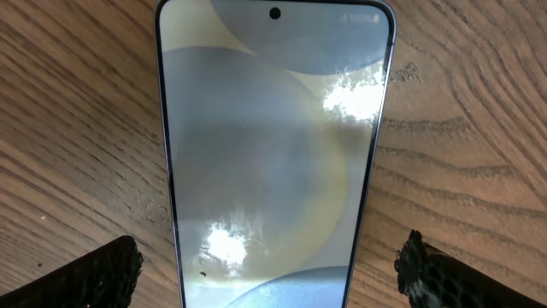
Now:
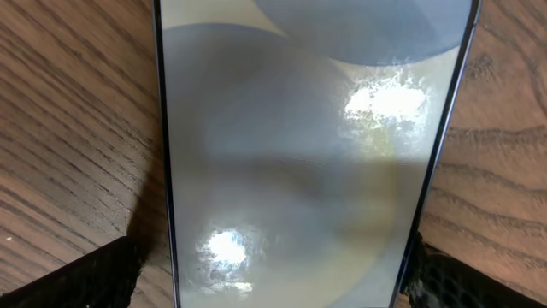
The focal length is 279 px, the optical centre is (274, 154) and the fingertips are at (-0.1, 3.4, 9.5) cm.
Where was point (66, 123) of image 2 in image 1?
[88, 123]
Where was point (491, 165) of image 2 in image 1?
[424, 149]
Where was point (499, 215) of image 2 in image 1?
[435, 189]
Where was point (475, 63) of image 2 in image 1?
[404, 70]
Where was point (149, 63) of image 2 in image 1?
[152, 76]
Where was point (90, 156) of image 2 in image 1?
[107, 149]
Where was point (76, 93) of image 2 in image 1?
[96, 100]
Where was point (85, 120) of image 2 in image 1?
[103, 120]
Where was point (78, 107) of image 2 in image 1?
[97, 111]
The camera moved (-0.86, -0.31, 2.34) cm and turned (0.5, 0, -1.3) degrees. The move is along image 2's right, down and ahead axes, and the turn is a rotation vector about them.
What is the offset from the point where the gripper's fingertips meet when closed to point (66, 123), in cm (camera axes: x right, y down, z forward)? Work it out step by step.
In image 1: (88, 123)
Lens distortion: small
With the camera's turn undone = (88, 123) rotated by (-0.5, 0, 1.3) degrees = (89, 121)
Parallax in x = 89 - 66 = 23 px
Pixels from centre = 89 - 274 = -185 px
Depth = (focal length * move right - pixels from centre * move ahead) / parallax = (279 * (-0.86) - (-185) * 2.34) / 23 = (-239.94 - (-432.9)) / 23 = 192.96 / 23 = 8.4 cm
Right of the camera = (x - centre x) * depth / focal length = (66 - 274) * 8.4 / 279 = -6.3 cm
Down from the camera = (y - centre y) * depth / focal length = (123 - 154) * 8.4 / 279 = -0.9 cm
Offset = (right, down, depth) - fingertips = (-6.3, -0.9, 8.4) - (-0.1, 3.4, 9.5) = (-6.2, -4.3, -1.1) cm
Between the fingers? no
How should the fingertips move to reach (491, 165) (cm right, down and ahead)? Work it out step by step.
In image 1: (424, 149)
Lens distortion: small
With the camera's turn undone = (424, 149) rotated by (-0.5, 0, 1.3) degrees = (424, 155)
Parallax in x = 424 - 491 = -67 px
Pixels from centre = 424 - 274 = 150 px
Depth = (focal length * move right - pixels from centre * move ahead) / parallax = (279 * (-0.86) - 150 * 2.34) / (-67) = (-239.94 - 351) / (-67) = -590.94 / (-67) = 8.8 cm
Right of the camera = (x - centre x) * depth / focal length = (491 - 274) * 8.8 / 279 = 6.8 cm
Down from the camera = (y - centre y) * depth / focal length = (165 - 154) * 8.8 / 279 = 0.3 cm
Offset = (right, down, depth) - fingertips = (6.8, 0.3, 8.8) - (-0.1, 3.4, 9.5) = (6.9, -3.1, -0.7) cm
Between the fingers? no
